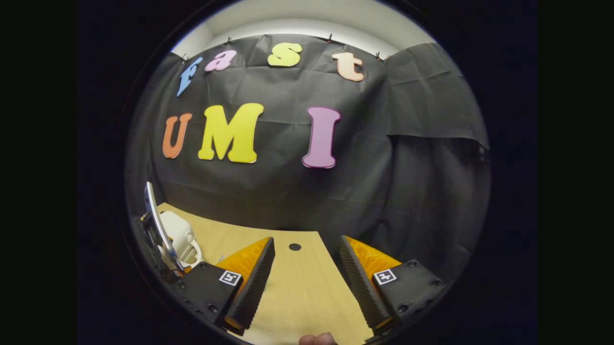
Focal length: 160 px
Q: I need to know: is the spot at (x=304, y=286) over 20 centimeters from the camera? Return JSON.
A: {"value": true}
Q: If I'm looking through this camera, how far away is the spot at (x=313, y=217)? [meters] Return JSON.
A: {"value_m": 0.781}
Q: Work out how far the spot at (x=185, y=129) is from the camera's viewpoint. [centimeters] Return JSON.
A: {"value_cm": 59.0}
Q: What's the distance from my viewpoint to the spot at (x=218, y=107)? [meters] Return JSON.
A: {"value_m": 0.587}
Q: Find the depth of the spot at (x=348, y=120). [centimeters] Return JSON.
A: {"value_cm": 68.5}
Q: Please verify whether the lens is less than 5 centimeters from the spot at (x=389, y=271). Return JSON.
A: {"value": false}
